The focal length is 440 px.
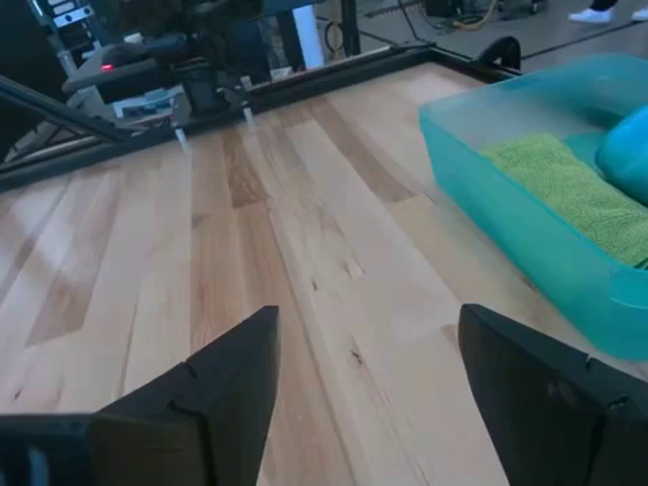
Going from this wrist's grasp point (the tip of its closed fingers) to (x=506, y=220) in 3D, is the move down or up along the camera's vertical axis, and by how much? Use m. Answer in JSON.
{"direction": "up", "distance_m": 0.033}

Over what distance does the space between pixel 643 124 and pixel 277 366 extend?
1.105ft

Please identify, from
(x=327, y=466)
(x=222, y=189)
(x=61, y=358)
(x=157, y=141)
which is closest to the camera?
(x=327, y=466)

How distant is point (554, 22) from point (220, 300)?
15.007 feet

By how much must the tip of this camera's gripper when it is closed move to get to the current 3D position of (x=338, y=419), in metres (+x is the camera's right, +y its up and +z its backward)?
(-0.004, -0.073, -0.120)

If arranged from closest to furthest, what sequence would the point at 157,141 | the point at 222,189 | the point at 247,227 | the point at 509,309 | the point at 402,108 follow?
the point at 509,309
the point at 247,227
the point at 222,189
the point at 402,108
the point at 157,141

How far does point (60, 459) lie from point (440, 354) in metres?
0.23

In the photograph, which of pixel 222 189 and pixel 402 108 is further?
pixel 402 108

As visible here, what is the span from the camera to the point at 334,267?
1.092ft

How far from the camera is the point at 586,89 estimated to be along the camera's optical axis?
395mm

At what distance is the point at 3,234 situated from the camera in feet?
1.73

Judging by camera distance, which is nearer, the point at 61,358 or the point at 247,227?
the point at 61,358

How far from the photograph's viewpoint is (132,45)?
2.035ft

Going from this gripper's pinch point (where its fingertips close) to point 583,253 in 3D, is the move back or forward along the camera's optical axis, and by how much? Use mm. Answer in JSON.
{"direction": "forward", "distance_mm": 101}

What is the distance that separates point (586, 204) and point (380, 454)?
18.6 cm

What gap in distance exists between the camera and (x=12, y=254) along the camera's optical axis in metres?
0.48

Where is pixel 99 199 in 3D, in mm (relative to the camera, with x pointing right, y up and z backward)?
(-281, 55, -549)

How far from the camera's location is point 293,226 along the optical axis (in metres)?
0.40

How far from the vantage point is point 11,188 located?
25.92 inches

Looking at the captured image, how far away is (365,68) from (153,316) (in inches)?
21.30

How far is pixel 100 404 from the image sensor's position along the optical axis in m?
0.27

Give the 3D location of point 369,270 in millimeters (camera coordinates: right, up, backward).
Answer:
(33, -20, -321)

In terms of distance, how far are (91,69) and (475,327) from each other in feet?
2.30

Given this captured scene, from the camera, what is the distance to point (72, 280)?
15.90 inches

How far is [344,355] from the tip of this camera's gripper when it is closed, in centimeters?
16.1

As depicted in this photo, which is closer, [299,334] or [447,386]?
[447,386]

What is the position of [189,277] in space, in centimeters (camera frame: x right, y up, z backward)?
(-11.1, -2.9, -36.6)
